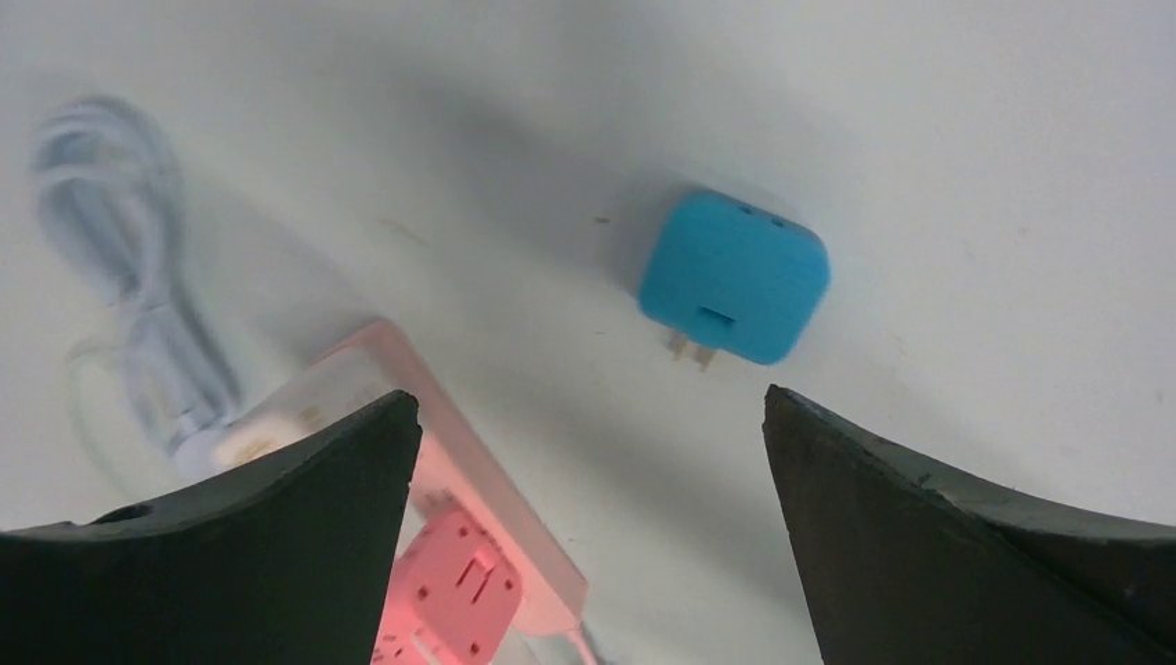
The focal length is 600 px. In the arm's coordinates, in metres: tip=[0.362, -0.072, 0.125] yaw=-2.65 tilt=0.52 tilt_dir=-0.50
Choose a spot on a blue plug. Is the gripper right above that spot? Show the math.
Blue plug: at (737, 270)
Where the gripper would land: (667, 271)
Offset right in the image ~ 0.026 m
Offset up in the image ~ 0.004 m
Image right, in the arm's axes = (cos(yaw), sin(yaw)) = (cos(-2.65), sin(-2.65)) = (-0.882, -0.472)
Image up, in the arm's axes = (-sin(yaw), cos(yaw)) = (0.472, -0.882)
Move = offset right * image right + offset up * image up = 0.026 * (-0.882, -0.472) + 0.004 * (0.472, -0.882) = (-0.021, -0.016) m
Target = tip + move = (0.362, -0.072) + (-0.021, -0.016) = (0.341, -0.088) m
Length of the move = sqrt((-0.021)**2 + (-0.016)**2) = 0.026 m
Lined up (within 0.02 m)? 0.026 >= 0.02, so no
